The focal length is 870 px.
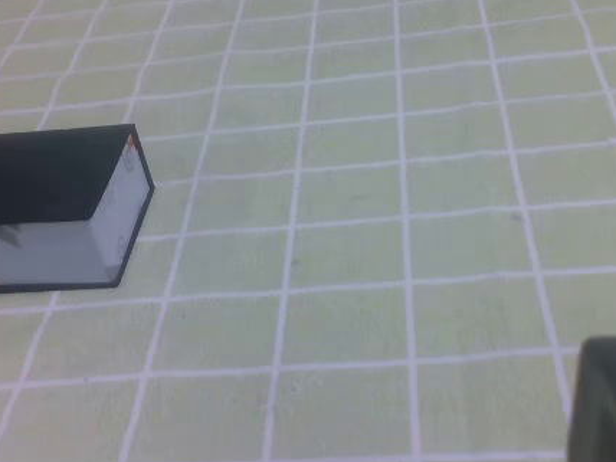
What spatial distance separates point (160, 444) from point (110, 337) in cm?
5.8

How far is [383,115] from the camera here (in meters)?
0.416

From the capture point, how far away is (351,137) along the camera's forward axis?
407 millimetres

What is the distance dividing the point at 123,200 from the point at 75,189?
0.023 metres

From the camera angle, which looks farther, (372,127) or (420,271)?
(372,127)

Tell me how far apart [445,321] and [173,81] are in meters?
0.230

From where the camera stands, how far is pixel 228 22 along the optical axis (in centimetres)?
52.1

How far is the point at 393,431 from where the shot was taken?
0.920 ft

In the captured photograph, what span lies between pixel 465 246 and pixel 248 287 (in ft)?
0.284

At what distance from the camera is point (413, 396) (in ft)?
0.952

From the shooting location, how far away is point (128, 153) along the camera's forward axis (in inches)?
14.65

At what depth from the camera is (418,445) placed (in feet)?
0.902

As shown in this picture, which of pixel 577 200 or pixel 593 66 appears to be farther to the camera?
pixel 593 66

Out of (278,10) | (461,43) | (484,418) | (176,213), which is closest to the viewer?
(484,418)

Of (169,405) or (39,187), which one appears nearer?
(169,405)

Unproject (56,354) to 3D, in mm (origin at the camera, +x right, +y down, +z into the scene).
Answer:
(-95, 47, 331)

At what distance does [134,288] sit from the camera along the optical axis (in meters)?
0.353

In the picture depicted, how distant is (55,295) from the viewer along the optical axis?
1.168 feet

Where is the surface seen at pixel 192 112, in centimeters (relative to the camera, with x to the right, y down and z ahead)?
(-5.9, -6.0, 44.5)

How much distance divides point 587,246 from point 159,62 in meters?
0.268

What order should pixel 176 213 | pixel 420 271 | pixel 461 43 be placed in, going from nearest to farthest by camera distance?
1. pixel 420 271
2. pixel 176 213
3. pixel 461 43

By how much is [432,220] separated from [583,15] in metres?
0.180

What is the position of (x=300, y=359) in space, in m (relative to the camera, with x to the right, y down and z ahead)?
(-0.003, 0.046, 0.311)
